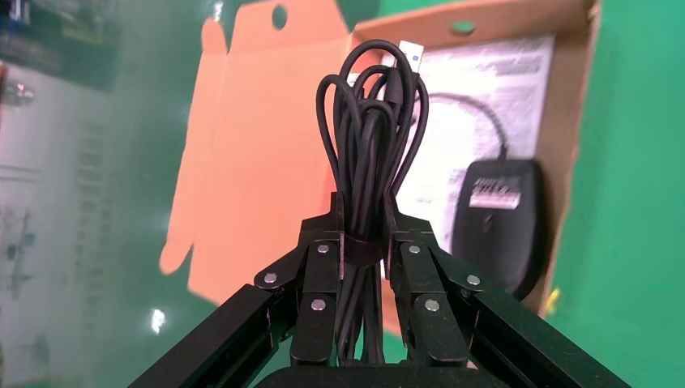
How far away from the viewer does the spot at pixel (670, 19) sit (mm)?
Approximately 219 millimeters.
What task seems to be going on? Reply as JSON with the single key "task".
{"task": "packing a cable into a box or taking it out"}
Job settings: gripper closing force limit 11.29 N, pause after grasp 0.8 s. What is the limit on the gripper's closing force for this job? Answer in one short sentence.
The gripper's closing force limit is 11.29 N.
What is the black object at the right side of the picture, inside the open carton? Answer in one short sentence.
It looks like a black computer mouse with a cord.
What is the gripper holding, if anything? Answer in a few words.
A bundled black cable
